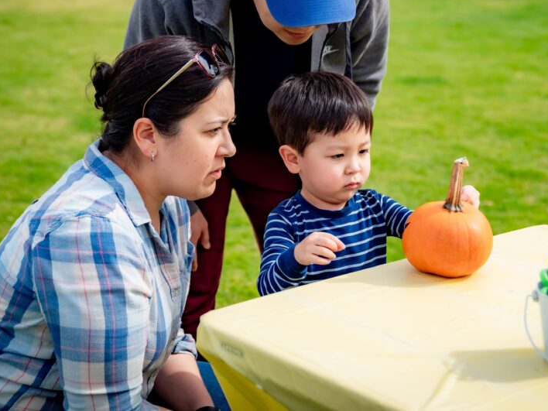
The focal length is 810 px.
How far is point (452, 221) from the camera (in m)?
2.229
